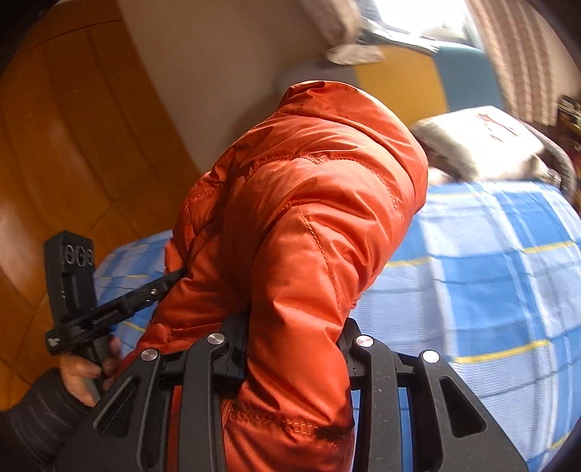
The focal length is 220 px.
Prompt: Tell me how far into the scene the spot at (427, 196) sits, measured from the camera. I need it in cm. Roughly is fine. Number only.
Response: 34

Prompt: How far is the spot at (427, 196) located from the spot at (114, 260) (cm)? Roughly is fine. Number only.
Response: 108

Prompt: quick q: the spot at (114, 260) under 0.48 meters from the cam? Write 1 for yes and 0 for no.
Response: 0

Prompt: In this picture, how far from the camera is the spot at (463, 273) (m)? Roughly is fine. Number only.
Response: 0.22

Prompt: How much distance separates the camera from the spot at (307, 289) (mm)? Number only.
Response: 78

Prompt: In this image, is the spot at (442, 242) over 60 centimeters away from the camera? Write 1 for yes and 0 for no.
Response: 0

